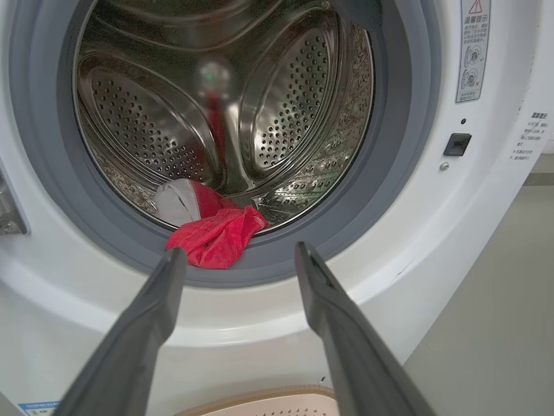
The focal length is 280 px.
<question>What's the camera depth reading for the surface at (x=0, y=132)? Use millimetres. Roughly is fine.</question>
<answer>168</answer>
<question>So how far away from us is the surface at (x=265, y=97) in this picture? Use millimetres. Roughly is fine.</question>
<answer>549</answer>
<question>For this image, determine the depth of the surface at (x=511, y=345). Use millimetres. Roughly is fine.</question>
<answer>647</answer>
<question>Say which is more distant from the camera: the surface at (x=8, y=92) or the surface at (x=469, y=120).</question>
<answer>surface at (x=469, y=120)</answer>
<question>What's the camera's distance to the surface at (x=392, y=188)? Use millimetres. Roughly is fine.</question>
<answer>290</answer>
<question>In this picture, how far from the camera is the surface at (x=482, y=402)? Use millimetres. Roughly is fine.</question>
<answer>534</answer>
